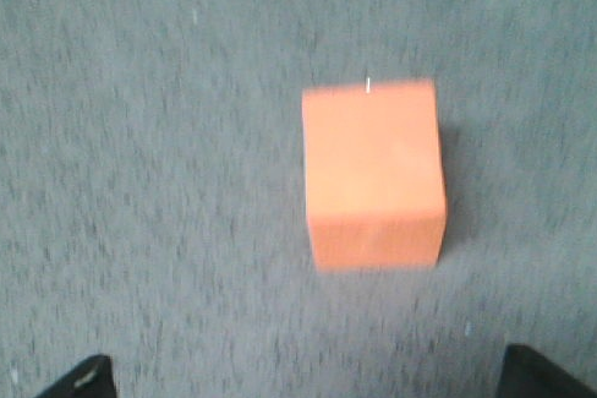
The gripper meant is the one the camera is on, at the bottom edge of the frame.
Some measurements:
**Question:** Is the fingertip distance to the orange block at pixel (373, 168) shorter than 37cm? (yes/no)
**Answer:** yes

